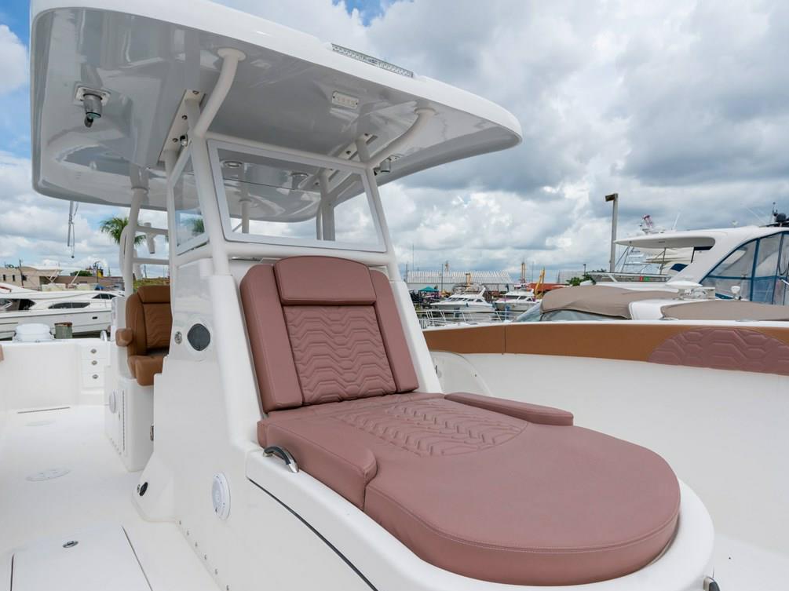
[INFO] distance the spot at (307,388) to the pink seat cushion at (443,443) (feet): 2.3
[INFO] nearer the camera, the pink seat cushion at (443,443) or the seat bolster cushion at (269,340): pink seat cushion
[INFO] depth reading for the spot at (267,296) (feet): 7.5
